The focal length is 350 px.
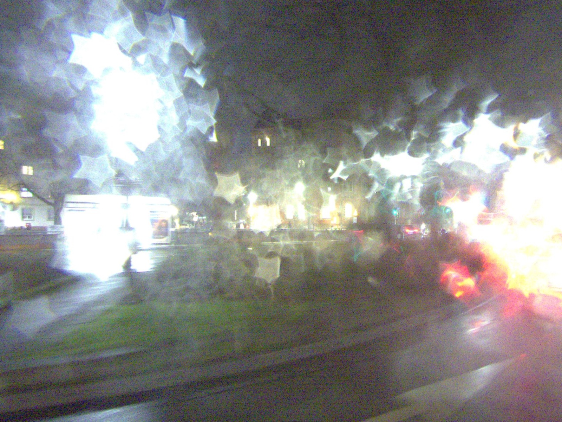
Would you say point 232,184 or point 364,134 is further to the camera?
point 232,184

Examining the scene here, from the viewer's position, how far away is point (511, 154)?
76.2 m

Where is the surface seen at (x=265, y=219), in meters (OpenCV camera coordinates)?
(-2.56, 1.36, 58.51)

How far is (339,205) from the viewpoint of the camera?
36964 millimetres

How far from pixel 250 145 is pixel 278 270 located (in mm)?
53629

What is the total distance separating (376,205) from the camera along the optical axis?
34.8 ft

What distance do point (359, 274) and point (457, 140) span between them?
30.2 ft

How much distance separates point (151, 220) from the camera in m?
20.4

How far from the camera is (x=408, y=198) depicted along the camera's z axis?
58.2 meters

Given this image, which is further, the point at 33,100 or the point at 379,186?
the point at 379,186

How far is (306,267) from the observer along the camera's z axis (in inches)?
289

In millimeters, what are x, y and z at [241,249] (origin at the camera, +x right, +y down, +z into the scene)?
(-1030, 972, 9085)

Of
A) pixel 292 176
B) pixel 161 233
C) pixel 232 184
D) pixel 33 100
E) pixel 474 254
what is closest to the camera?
pixel 33 100

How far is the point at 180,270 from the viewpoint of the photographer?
24.7 ft

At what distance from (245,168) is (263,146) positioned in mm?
19397

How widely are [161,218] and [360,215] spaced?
4007cm

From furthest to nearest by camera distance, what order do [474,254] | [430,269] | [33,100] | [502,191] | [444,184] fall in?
[502,191] → [444,184] → [474,254] → [430,269] → [33,100]

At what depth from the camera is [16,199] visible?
49.4 m

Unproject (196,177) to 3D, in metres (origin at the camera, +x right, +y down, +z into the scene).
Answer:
(-10.93, -4.12, 45.33)

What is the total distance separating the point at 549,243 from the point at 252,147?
5525 cm

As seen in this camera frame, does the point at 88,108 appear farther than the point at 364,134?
No

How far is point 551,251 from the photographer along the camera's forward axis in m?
5.95

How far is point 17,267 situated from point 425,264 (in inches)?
341
